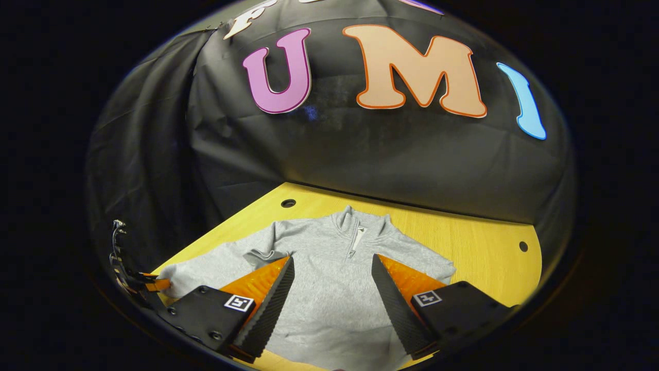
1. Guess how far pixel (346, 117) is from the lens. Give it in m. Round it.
0.41
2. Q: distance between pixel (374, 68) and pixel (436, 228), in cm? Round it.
52
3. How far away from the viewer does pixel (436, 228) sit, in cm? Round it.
40
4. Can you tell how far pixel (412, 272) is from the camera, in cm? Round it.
10
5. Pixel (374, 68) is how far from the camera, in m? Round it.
0.29
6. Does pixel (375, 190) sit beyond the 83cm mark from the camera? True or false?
false
